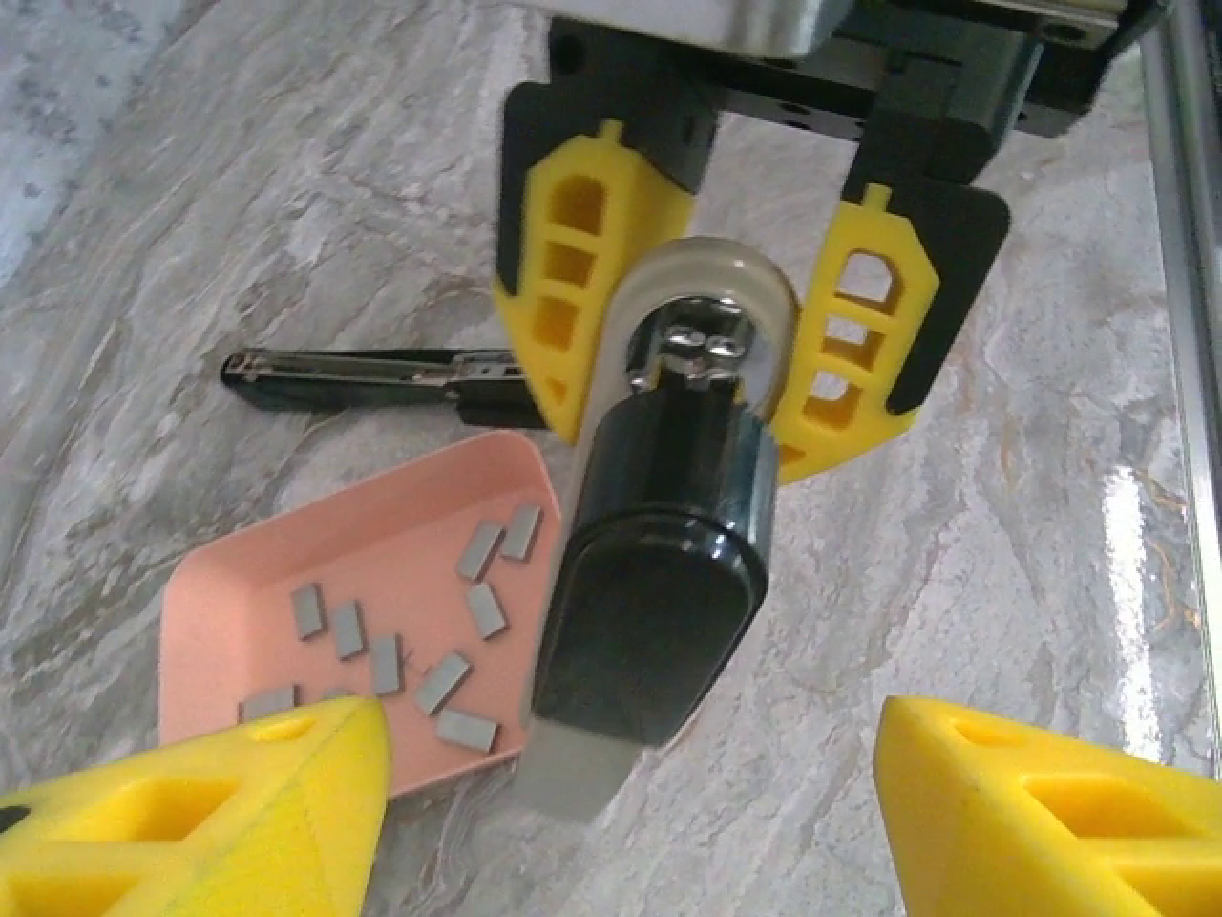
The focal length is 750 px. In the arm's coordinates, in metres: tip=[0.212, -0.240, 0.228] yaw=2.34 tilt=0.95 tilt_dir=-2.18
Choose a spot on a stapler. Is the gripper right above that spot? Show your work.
Stapler: pixel (650, 574)
Where the gripper would land: (780, 809)
Gap right in the image ~ 0.005 m (as if seen from straight overhead; perspective puts the point's pixel left of the landing spot)
Gap up in the image ~ 0.018 m
Image right, in the arm's axes = (cos(yaw), sin(yaw)) = (cos(2.34), sin(2.34)) = (-0.696, 0.718)
Image up, in the arm's axes = (-sin(yaw), cos(yaw)) = (-0.718, -0.696)
Move = gap right * image right + gap up * image up = 0.005 * (-0.696, 0.718) + 0.018 * (-0.718, -0.696) = (-0.016, -0.009) m
New position = tip + move = (0.212, -0.240) + (-0.016, -0.009) = (0.196, -0.249) m
Length of the move = sqrt((-0.016)**2 + (-0.009)**2) = 0.018 m
Lined up (within 0.02 m)? 0.018 < 0.02, so yes
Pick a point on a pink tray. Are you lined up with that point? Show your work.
Pink tray: pixel (230, 593)
Where the gripper would land: (780, 809)
Gap right in the image ~ -0.248 m
Gap up in the image ~ 0.094 m
Image right, in the arm's axes = (cos(yaw), sin(yaw)) = (cos(2.34), sin(2.34)) = (-0.696, 0.718)
Image up, in the arm's axes = (-sin(yaw), cos(yaw)) = (-0.718, -0.696)
Move = gap right * image right + gap up * image up = -0.248 * (-0.696, 0.718) + 0.094 * (-0.718, -0.696) = (0.105, -0.243) m
New position = tip + move = (0.212, -0.240) + (0.105, -0.243) = (0.317, -0.483) m
Length of the move = sqrt(0.105**2 + (-0.243)**2) = 0.265 m
Lined up (within 0.02 m)? 0.265 >= 0.02, so no
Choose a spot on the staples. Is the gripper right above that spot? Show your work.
Staples: pixel (485, 610)
Where the gripper would land: (780, 809)
Gap right in the image ~ -0.119 m
Gap up in the image ~ 0.080 m
Image right, in the arm's axes = (cos(yaw), sin(yaw)) = (cos(2.34), sin(2.34)) = (-0.696, 0.718)
Image up, in the arm's axes = (-sin(yaw), cos(yaw)) = (-0.718, -0.696)
Move = gap right * image right + gap up * image up = -0.119 * (-0.696, 0.718) + 0.080 * (-0.718, -0.696) = (0.025, -0.141) m
New position = tip + move = (0.212, -0.240) + (0.025, -0.141) = (0.237, -0.381) m
Length of the move = sqrt(0.025**2 + (-0.141)**2) = 0.143 m
Lined up (within 0.02 m)? 0.143 >= 0.02, so no
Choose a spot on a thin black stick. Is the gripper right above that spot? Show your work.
Thin black stick: pixel (354, 373)
Where the gripper would land: (780, 809)
Gap right in the image ~ -0.193 m
Gap up in the image ~ 0.202 m
Image right, in the arm's axes = (cos(yaw), sin(yaw)) = (cos(2.34), sin(2.34)) = (-0.696, 0.718)
Image up, in the arm's axes = (-sin(yaw), cos(yaw)) = (-0.718, -0.696)
Move = gap right * image right + gap up * image up = -0.193 * (-0.696, 0.718) + 0.202 * (-0.718, -0.696) = (-0.011, -0.279) m
New position = tip + move = (0.212, -0.240) + (-0.011, -0.279) = (0.201, -0.519) m
Length of the move = sqrt((-0.011)**2 + (-0.279)**2) = 0.279 m
Lined up (within 0.02 m)? 0.279 >= 0.02, so no
